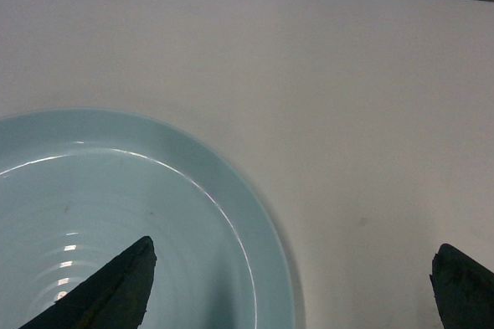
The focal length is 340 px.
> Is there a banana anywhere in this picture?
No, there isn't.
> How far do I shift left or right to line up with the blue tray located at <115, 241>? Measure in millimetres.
74 left
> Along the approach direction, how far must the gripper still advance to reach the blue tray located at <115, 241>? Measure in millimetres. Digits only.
36
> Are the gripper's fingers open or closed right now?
The gripper is open, with a wide gap between its two dark fingers.
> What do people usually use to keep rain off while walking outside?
An umbrella
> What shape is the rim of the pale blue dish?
The part of its rim in view is curved, like part of a circle.
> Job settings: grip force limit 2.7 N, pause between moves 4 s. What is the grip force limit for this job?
The grip force limit is 2.7 N.
